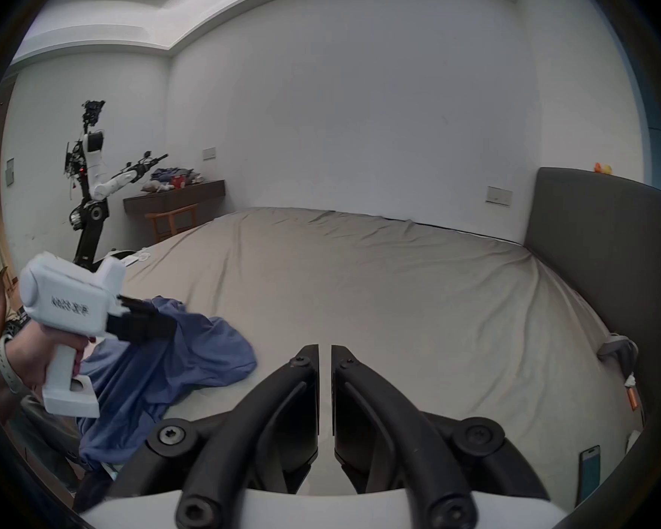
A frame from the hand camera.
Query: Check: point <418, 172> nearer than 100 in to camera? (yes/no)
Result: Yes.
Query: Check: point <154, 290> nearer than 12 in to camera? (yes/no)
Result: No.
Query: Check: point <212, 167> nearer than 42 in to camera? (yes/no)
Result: No.
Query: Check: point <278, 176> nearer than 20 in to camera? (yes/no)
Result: No.
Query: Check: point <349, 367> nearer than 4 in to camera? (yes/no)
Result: Yes.
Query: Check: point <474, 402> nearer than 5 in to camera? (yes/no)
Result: No.
